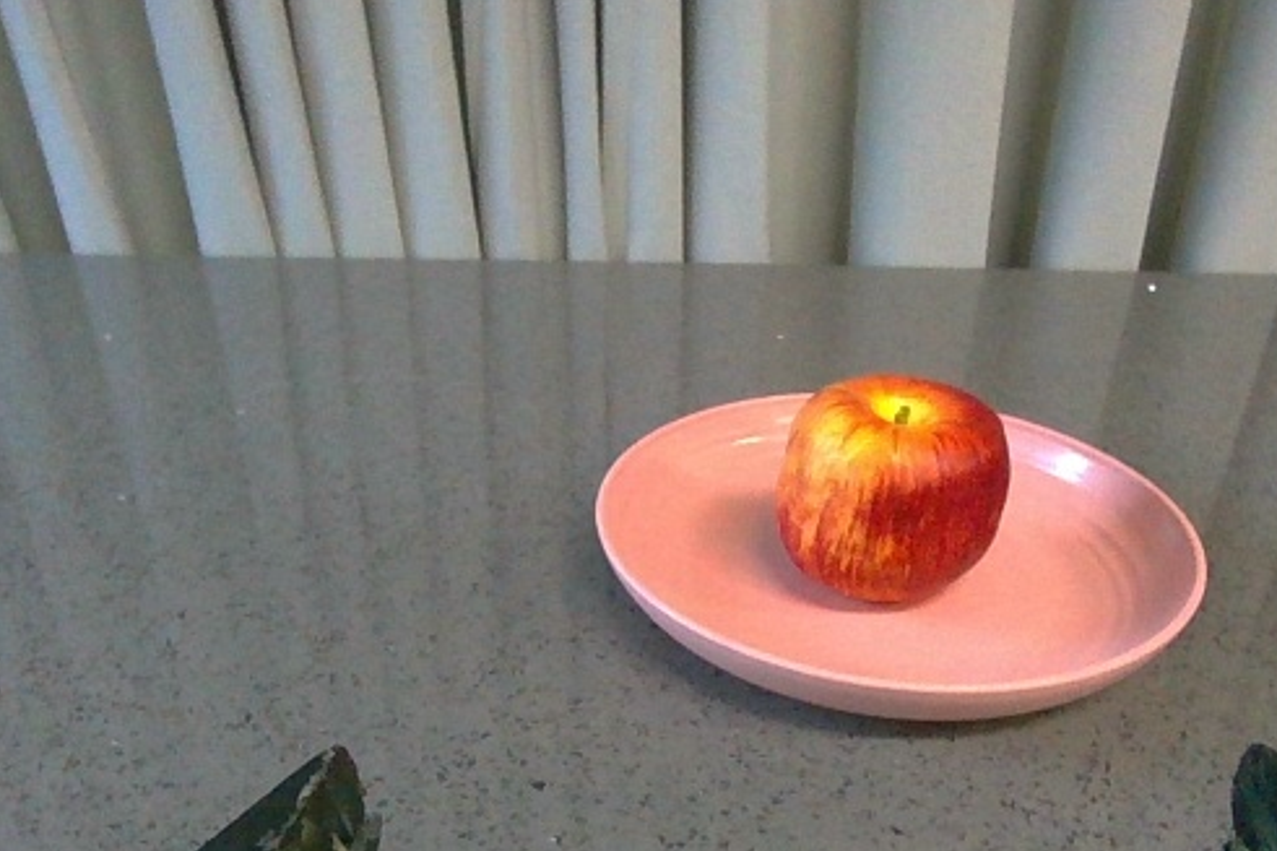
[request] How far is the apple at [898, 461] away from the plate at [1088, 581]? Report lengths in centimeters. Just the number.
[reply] 9.5
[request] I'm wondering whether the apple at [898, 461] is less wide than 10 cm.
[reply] yes
